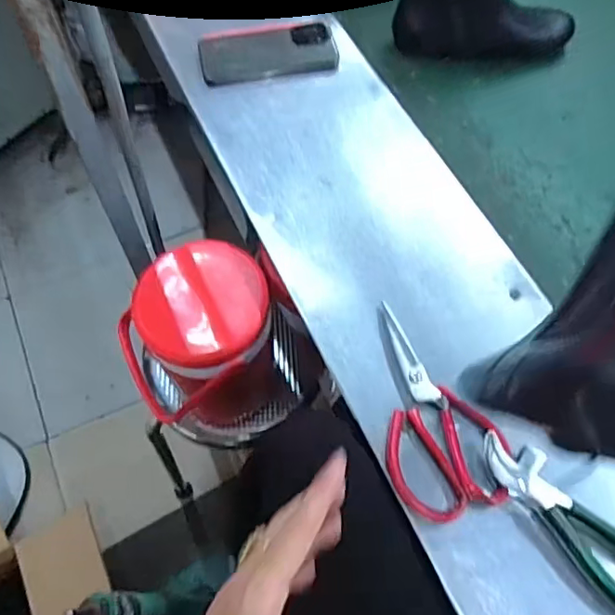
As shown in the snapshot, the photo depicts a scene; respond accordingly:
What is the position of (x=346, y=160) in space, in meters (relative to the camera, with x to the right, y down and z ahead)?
(0.045, -0.168, 0.640)

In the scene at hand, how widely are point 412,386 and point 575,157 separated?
0.398 m

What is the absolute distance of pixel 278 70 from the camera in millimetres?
708

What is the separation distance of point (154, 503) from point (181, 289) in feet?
2.531

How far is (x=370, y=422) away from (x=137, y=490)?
875mm

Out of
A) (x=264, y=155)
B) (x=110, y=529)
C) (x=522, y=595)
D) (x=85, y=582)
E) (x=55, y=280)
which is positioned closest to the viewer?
(x=522, y=595)

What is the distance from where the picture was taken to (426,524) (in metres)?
0.462

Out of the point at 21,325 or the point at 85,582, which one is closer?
the point at 85,582

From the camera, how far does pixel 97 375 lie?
4.240ft

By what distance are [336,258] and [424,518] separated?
26.5 cm

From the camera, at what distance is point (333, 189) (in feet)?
2.047

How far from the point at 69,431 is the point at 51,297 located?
0.326 meters

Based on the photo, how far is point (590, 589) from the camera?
0.438 m

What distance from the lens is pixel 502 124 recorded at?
72.2 cm

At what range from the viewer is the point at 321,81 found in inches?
27.54

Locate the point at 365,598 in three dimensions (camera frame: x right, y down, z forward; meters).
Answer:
(0.048, 0.242, 0.466)

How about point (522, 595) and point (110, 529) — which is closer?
point (522, 595)

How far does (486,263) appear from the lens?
22.55 inches

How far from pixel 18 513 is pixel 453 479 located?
106.7cm

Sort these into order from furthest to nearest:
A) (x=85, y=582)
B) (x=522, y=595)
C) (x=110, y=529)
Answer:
1. (x=110, y=529)
2. (x=85, y=582)
3. (x=522, y=595)

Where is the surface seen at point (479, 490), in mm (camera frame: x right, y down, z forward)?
(144, 153, 469)

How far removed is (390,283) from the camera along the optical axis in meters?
0.570
